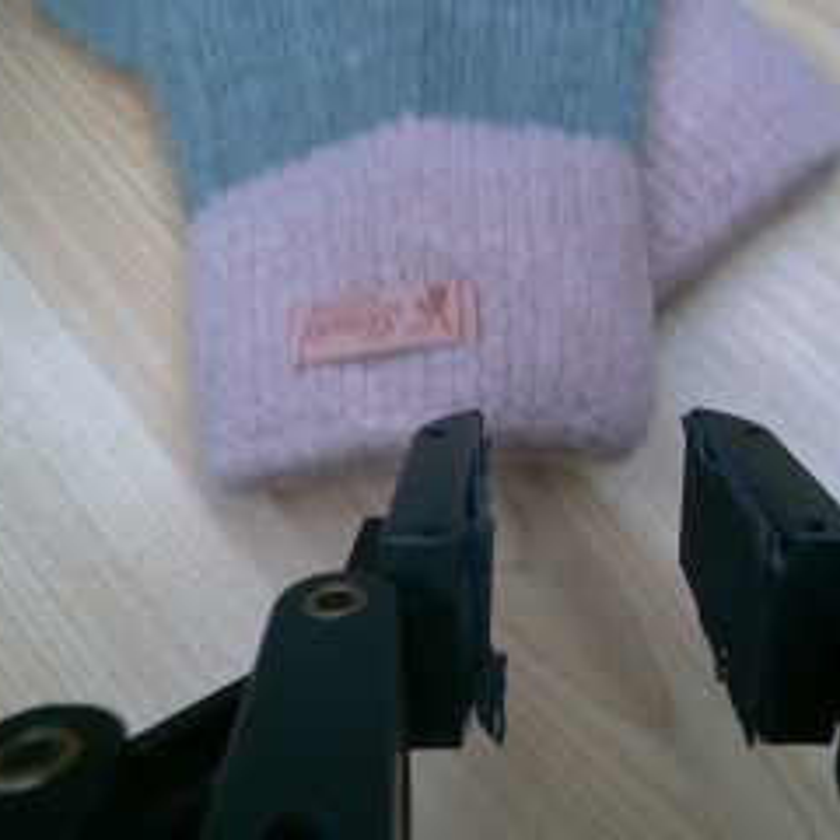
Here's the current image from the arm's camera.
Prompt: Roughly how long would you say the small orange label at (383, 323) is?
Response: Approximately 1.3 inches.

Prompt: Measure the width of the small orange label at (383, 323) from the image.
Response: Approximately 0.5 inches.

